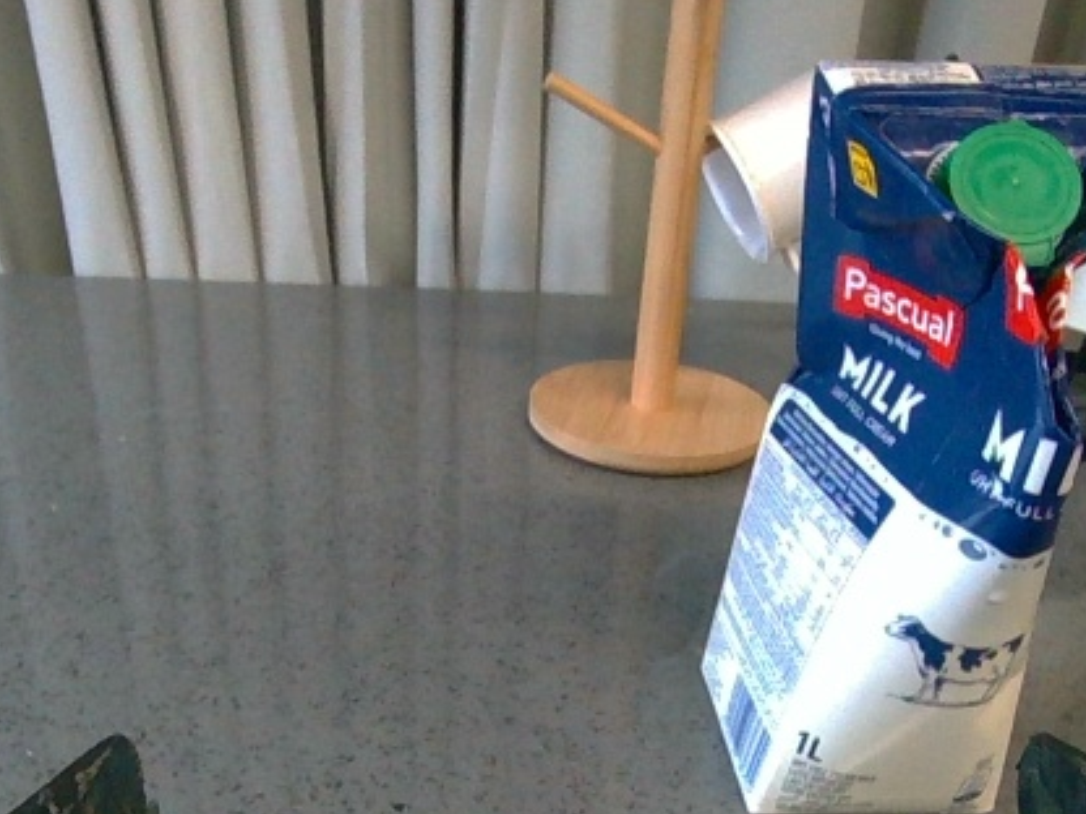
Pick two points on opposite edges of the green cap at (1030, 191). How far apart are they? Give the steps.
True span ≈ 2.9 cm
Opposite edges: (962, 141), (1071, 222)
Span in the image = sqrt((1071 - 962)^2 + (222 - 141)^2) = 136 px
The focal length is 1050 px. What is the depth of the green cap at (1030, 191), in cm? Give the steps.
Distance = focal length * true span / span in the image = 1050 * 2.9 / 136 = 22.4 cm
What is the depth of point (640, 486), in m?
0.488
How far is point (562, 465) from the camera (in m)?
0.506
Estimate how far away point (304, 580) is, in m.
0.409
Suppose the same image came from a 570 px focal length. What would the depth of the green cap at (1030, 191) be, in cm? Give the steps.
Distance = focal length * true span / span in the image = 570 * 2.9 / 136 = 12.2 cm
